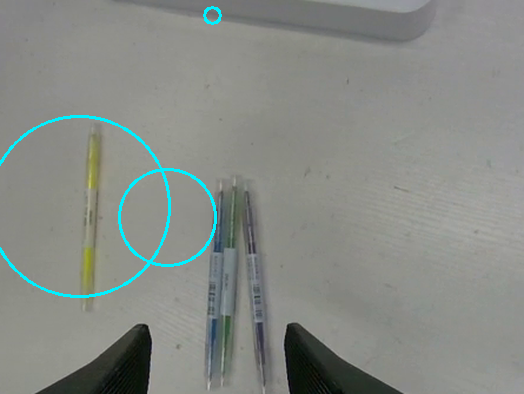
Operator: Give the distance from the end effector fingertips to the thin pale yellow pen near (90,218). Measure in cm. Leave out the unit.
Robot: 25.8
